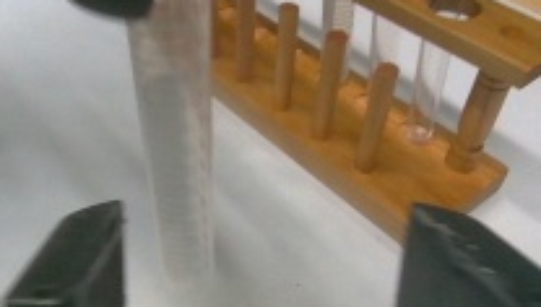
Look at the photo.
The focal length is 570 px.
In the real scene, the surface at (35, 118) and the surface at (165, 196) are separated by 21 cm, point to point.
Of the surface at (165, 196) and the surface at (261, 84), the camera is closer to the surface at (165, 196).
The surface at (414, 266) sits 10 cm from the camera.
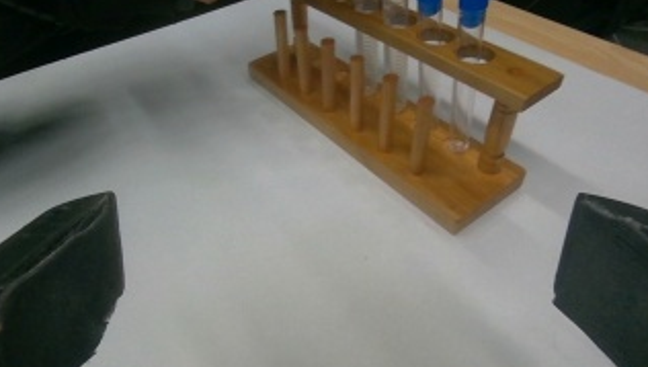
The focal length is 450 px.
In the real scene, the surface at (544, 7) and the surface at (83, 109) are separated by 146 cm, point to point.
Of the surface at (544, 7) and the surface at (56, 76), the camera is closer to the surface at (56, 76).
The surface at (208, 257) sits 27 cm from the camera.
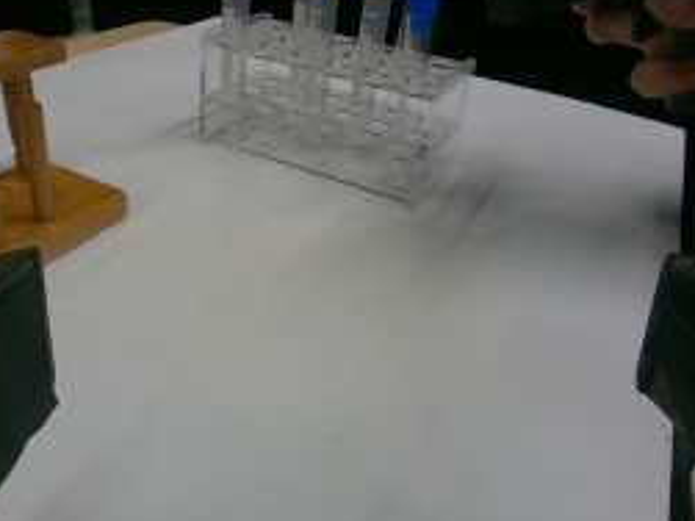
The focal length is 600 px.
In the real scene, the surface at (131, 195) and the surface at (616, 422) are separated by 26 cm, point to point.
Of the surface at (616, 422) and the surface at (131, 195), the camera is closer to the surface at (616, 422).
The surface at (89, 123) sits 40 cm from the camera.
